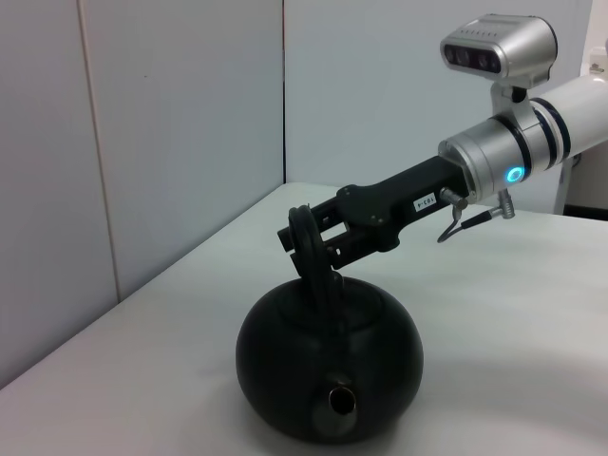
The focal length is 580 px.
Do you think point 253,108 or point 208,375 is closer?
point 208,375

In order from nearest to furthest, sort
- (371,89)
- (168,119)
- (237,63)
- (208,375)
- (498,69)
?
(498,69) < (208,375) < (168,119) < (237,63) < (371,89)

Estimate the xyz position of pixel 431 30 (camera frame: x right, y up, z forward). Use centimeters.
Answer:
(17.5, 26.1, 76.3)

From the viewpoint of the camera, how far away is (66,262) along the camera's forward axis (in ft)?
1.67

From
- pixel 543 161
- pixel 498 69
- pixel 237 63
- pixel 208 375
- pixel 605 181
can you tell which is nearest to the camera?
pixel 498 69

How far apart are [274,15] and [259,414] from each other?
22.75 inches

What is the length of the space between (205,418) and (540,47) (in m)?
0.34

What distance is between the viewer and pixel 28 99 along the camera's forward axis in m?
0.44

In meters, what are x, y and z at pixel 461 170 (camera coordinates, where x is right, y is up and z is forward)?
(0.119, 0.044, 0.422)

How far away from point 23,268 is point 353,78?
0.53 metres

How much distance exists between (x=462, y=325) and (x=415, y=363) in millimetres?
159

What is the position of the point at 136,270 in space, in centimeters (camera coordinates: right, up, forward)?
(-16.7, -4.1, 60.3)

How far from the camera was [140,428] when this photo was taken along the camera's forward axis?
1.364ft

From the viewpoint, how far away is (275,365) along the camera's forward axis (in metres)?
0.38

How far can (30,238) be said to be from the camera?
46.7cm

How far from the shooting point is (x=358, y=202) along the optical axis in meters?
0.42

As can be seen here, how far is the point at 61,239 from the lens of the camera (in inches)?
19.63

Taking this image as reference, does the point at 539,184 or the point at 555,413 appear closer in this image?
the point at 555,413

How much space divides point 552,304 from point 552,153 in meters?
0.21

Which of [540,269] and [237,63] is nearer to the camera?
[540,269]

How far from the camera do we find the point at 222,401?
17.40 inches

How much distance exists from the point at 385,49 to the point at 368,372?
549 mm

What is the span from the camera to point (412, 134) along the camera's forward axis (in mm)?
830
